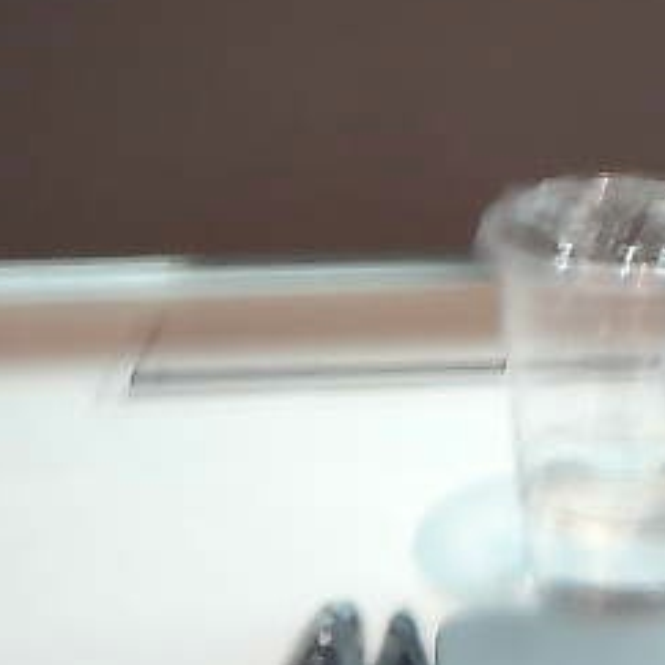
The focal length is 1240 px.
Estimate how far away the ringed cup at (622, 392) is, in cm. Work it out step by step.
True size: about 14.3 cm
Edges: (622, 176), (622, 603)
Apparent size = 603 - 176 = 427 px
Distance from the camera = focal length * true size / apparent size = 1240 * 14.3 / 427 = 41.5 cm
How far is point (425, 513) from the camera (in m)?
0.51
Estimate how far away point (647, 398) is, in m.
0.39
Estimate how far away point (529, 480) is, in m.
0.42
